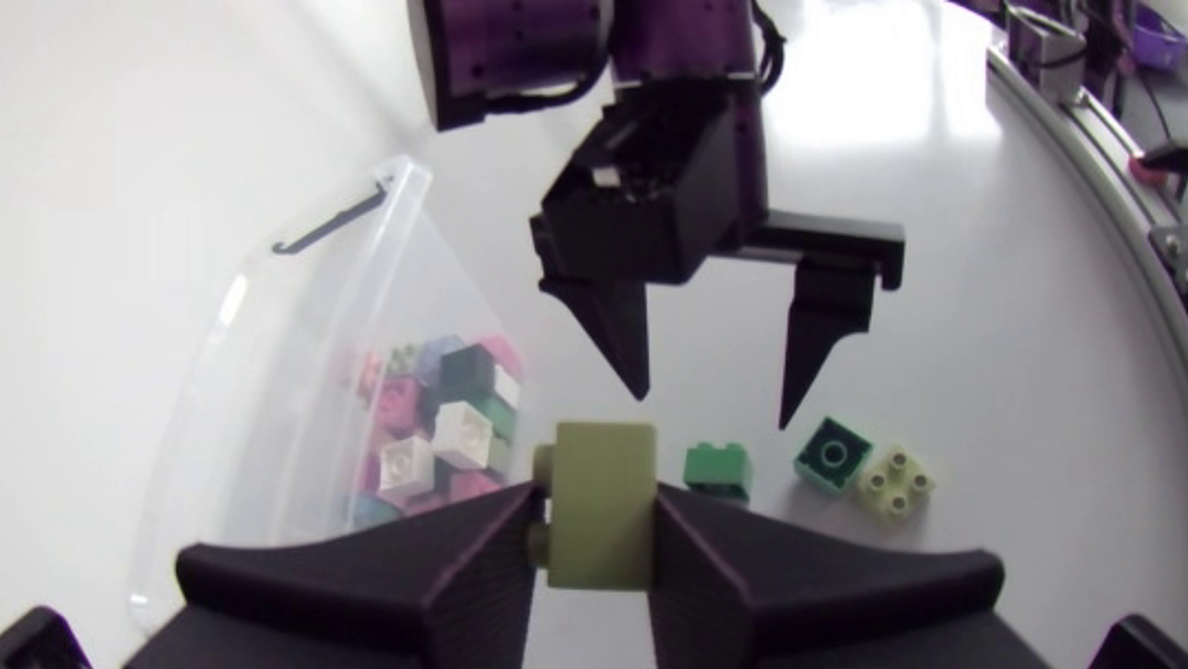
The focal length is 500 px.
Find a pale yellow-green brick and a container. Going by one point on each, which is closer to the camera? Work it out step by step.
Pale yellow-green brick: pixel (606, 507), depth ~ 9.6 cm
Container: pixel (260, 331), depth ~ 31.0 cm
Depths: 9.6 < 31.0
Closer to the camera: pale yellow-green brick
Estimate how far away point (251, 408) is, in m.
0.289
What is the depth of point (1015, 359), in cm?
21.8
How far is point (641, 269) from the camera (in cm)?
13.7
